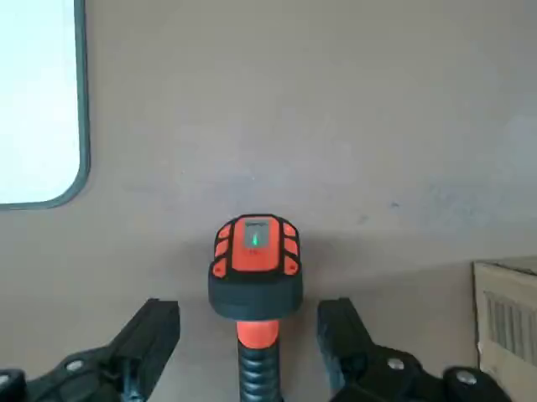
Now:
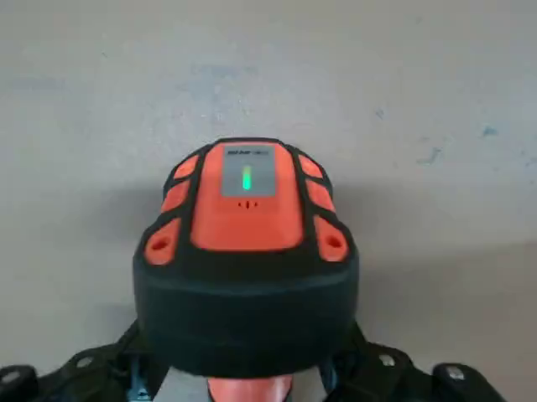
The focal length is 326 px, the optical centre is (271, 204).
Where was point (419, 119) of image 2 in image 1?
[353, 200]
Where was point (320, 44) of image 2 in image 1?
[294, 162]
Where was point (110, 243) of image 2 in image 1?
[181, 274]
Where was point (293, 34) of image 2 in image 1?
[280, 158]
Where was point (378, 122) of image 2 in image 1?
[329, 202]
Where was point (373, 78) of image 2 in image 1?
[325, 179]
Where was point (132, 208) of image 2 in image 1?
[193, 254]
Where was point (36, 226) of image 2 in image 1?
[141, 265]
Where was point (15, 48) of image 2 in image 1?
[137, 172]
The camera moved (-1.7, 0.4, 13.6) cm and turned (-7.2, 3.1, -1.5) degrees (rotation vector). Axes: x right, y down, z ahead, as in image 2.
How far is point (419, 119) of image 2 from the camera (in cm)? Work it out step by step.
Match in image 1: (353, 200)
Lens distortion: small
Corrected for the turn = (353, 200) rotated by (7.2, -3.1, 1.5) degrees = (336, 161)
Disparity in x = 336 - 419 = -83 px
Pixels from centre = 336 - 271 = 65 px
Depth = (focal length * move right - pixels from centre * move ahead) / disparity = (326 * (-1.7) - 65 * 13.6) / (-83) = (-554.2 - 884) / (-83) = -1438.2 / (-83) = 17.3 cm
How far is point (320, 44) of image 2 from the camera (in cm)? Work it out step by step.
Match in image 1: (294, 162)
Lens distortion: small
Corrected for the turn = (294, 162) rotated by (7.2, -3.1, 1.5) degrees = (278, 120)
Disparity in y = 120 - 44 = 76 px
Pixels from centre = 120 - 204 = -84 px
Depth = (focal length * move down - pixels from centre * move ahead) / disparity = (326 * 0.4 - (-84) * 13.6) / 76 = (130.4 - (-1142.4)) / 76 = 1272.8 / 76 = 16.7 cm
